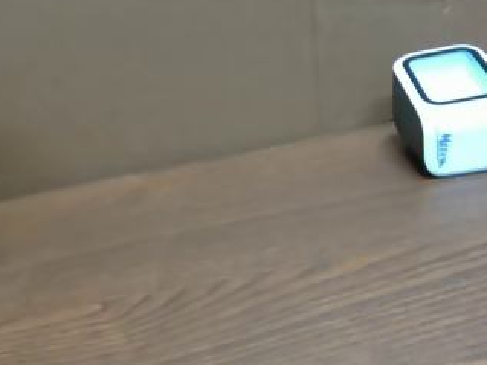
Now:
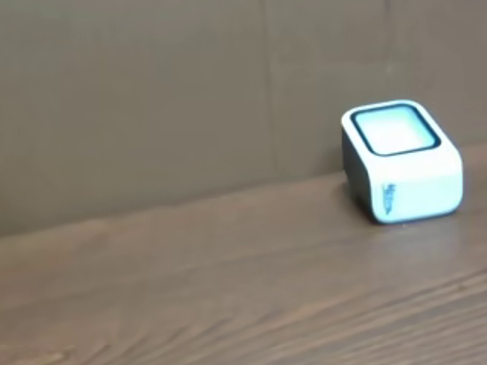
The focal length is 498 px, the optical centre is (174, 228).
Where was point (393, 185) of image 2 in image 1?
[448, 135]
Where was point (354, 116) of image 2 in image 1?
[407, 63]
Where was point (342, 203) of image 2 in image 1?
[391, 155]
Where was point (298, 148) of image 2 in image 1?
[344, 99]
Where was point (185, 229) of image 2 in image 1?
[225, 183]
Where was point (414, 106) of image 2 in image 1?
[474, 50]
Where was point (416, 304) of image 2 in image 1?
[470, 259]
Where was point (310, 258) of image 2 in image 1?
[356, 212]
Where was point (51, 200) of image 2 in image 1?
[88, 155]
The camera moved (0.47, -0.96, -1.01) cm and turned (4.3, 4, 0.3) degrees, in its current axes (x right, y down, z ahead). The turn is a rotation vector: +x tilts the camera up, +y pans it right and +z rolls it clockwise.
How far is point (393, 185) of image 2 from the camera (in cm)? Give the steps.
Same point in image 1: (448, 135)
Lens distortion: small
With the camera's turn undone = (448, 135) rotated by (-4.3, -4, -0.3) degrees = (401, 174)
Parallax in y = 174 − 185 = -11 px
Pixels from centre = 174 − 228 = -54 px
Depth = (focal length × move down − pixels from centre × move ahead) ÷ parallax = (498 × (-0.96) − (-54) × (-1.01)) ÷ (-11) = (-478.08 − 54.54) ÷ (-11) = -532.62 ÷ (-11) = 48.4 cm
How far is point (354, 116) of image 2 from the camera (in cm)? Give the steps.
Same point in image 1: (407, 63)
Lens distortion: small
With the camera's turn undone = (407, 63) rotated by (-4.3, -4, -0.3) degrees = (361, 107)
Parallax in y = 107 − 116 = -9 px, too small to triangulate
Estimated depth ≈ 54.0 cm
